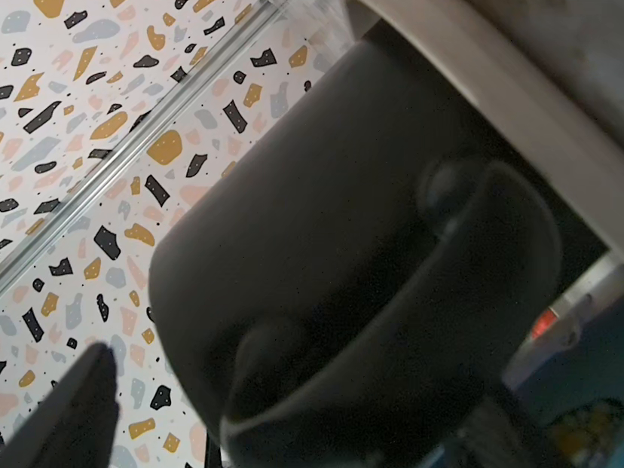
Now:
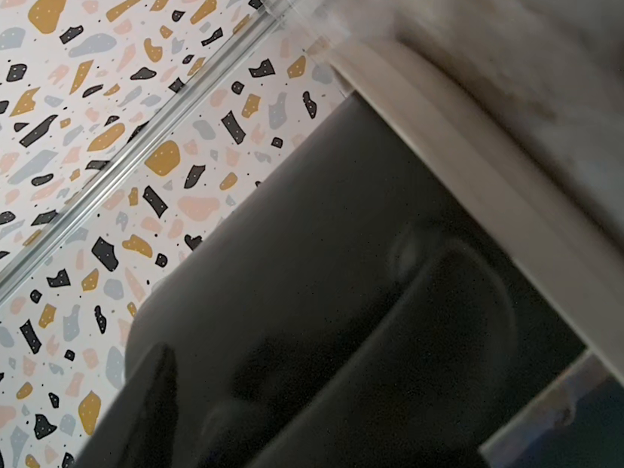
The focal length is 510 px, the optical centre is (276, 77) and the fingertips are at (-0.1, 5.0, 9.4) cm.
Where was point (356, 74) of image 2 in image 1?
out of view
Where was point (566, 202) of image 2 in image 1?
[576, 110]
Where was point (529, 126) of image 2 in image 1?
[540, 29]
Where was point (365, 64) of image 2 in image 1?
out of view
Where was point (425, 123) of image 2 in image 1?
[446, 40]
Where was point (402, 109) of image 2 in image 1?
[423, 28]
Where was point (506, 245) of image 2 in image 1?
[536, 161]
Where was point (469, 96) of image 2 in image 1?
[482, 14]
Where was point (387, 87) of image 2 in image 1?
[407, 8]
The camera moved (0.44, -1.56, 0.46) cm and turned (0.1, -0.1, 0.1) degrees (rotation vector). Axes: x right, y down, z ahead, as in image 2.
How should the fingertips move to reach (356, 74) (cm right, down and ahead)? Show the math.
Same point in image 1: out of view, so can't triangulate
Depth ≈ 10.4 cm
Right of the camera = (x − centre x) × depth ÷ focal length = (356 − 276) × 10.4 ÷ 510 = 1.6 cm
Down from the camera = (y − centre y) × depth ÷ focal length = (74 − 77) × 10.4 ÷ 510 = -0.1 cm
From the fingertips = (right, down, depth) − fingertips = (1.6, -0.1, 10.4) − (-0.1, 5.0, 9.4) = (1.7, -5.1, 1.0) cm
Between the fingers? no
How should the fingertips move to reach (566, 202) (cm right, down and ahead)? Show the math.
Same point in image 1: (576, 110)
Lens distortion: small
Without the rotation = (576, 110) rotated by (-0.1, 0.1, -0.1) degrees = (577, 110)
Disparity in y = 110 − 202 = -92 px
Pixels from centre = 110 − 77 = 33 px
Depth = (focal length × move down − pixels from centre × move ahead) ÷ disparity = (510 × (-1.56) − 33 × 0.46) ÷ (-92) = (-795.6 − 15.18) ÷ (-92) = -810.78 ÷ (-92) = 8.8 cm
Right of the camera ≈ 5.0 cm
Down from the camera ≈ 2.0 cm
From the fingertips = (right, down, depth) − fingertips = (5.0, 2.0, 8.8) − (-0.1, 5.0, 9.4) = (5.1, -3.0, -0.6) cm
Between the fingers? no
